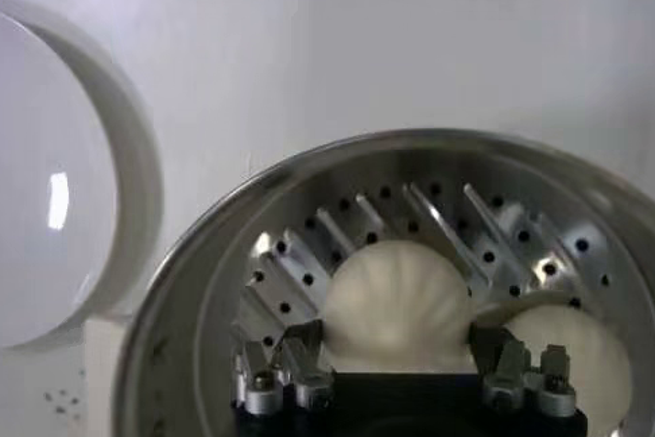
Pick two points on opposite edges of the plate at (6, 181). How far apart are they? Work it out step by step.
Physical size ~ 28.9 cm
Opposite edges: (28, 30), (28, 340)
Size in the image = 340 - 30 = 310 px
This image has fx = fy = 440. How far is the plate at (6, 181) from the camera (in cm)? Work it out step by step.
Depth = focal length * physical size / size in the image = 440 * 28.9 / 310 = 41.0 cm
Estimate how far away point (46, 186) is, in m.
0.410
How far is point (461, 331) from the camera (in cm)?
22.3
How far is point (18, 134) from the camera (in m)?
0.404
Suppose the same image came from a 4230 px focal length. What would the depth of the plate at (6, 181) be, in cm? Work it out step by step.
Depth = focal length * physical size / size in the image = 4230 * 28.9 / 310 = 394.3 cm
